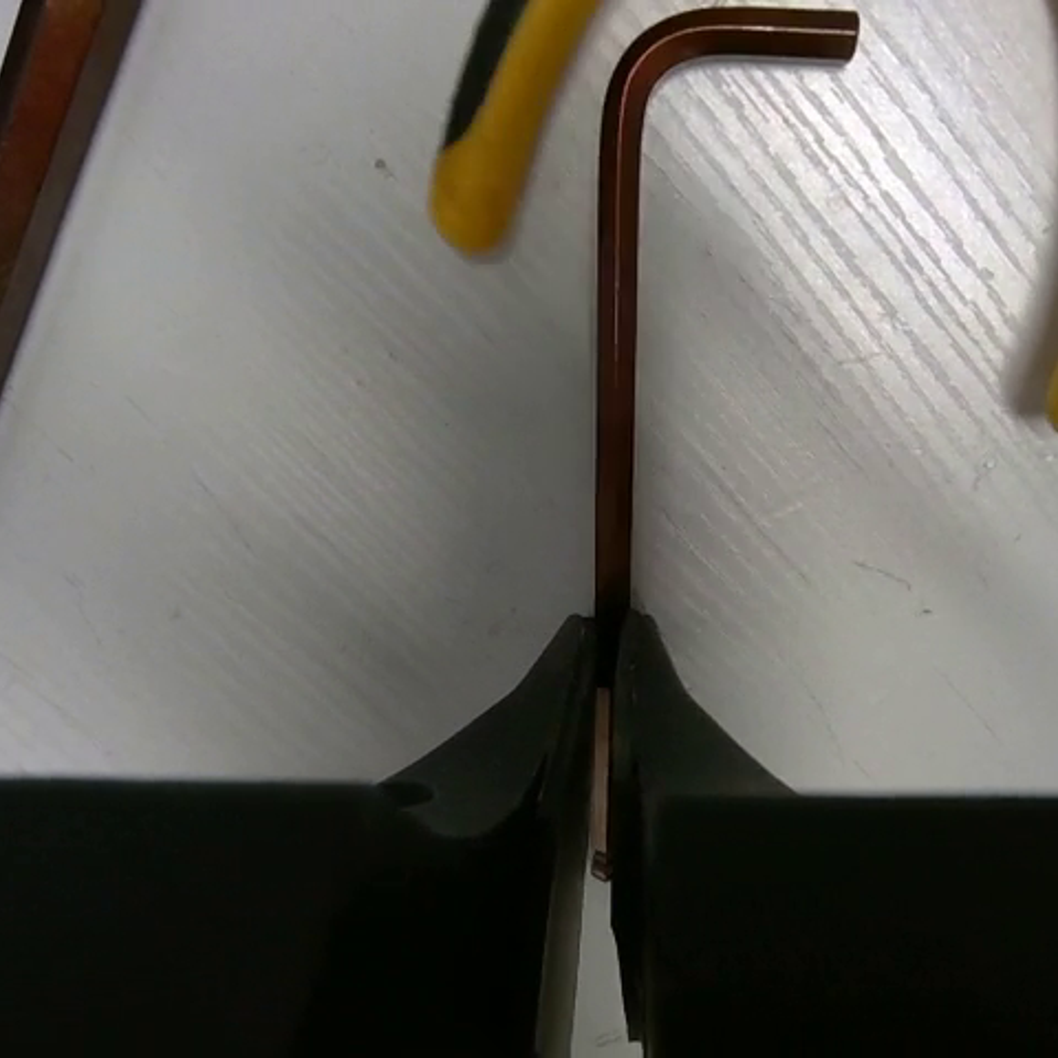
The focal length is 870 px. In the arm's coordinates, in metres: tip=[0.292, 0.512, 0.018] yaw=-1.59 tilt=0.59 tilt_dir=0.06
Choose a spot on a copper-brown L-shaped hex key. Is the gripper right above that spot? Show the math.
Copper-brown L-shaped hex key: at (739, 42)
Spot straight below the gripper: (612, 637)
Gap right in the image ≈ 0.018 m
Gap up in the image ≈ 0.091 m
Image right, in the arm's axes = (cos(yaw), sin(yaw)) = (cos(-1.59), sin(-1.59)) = (-0.019, -1.000)
Image up, in the arm's axes = (-sin(yaw), cos(yaw)) = (1.000, -0.019)
Move = gap right × image right + gap up × image up = 0.018 × (-0.019, -1.000) + 0.091 × (1.000, -0.019) = (0.091, -0.020) m
New position = tip + move = (0.292, 0.512) + (0.091, -0.020) = (0.383, 0.492) m
Distance to move = √(0.091² + (-0.020)²) = 0.093 m
Lined up (within 0.02 m)? 0.093 ≥ 0.02, so no
